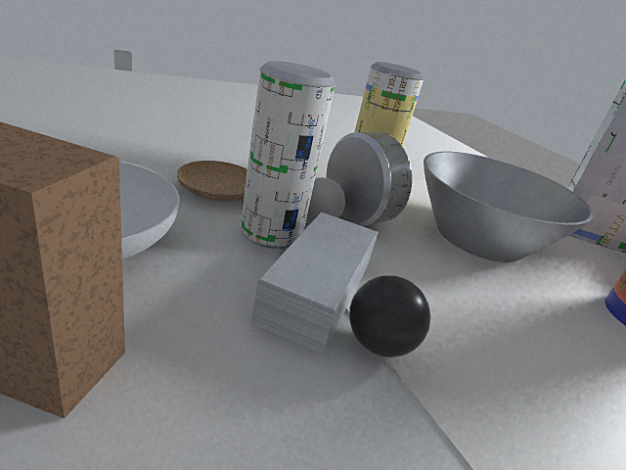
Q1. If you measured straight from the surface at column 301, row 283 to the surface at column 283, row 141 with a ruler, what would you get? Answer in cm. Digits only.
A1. 10.4

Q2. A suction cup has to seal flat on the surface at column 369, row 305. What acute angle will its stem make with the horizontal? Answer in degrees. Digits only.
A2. 33

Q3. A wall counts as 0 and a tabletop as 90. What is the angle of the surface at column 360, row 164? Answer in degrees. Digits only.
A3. 0

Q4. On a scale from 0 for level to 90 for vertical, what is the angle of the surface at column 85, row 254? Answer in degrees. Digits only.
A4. 90

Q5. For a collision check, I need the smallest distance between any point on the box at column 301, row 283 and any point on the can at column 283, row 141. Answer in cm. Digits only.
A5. 1.1

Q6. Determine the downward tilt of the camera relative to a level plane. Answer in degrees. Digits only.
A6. 29

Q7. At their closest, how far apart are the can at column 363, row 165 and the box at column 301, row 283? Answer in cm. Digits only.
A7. 4.4

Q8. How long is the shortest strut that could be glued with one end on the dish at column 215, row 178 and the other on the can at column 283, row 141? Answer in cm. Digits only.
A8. 2.5

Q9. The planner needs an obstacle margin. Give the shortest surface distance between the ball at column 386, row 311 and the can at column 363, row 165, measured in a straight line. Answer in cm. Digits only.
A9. 10.5

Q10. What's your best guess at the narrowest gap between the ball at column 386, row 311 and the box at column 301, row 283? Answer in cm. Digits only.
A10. 0.4

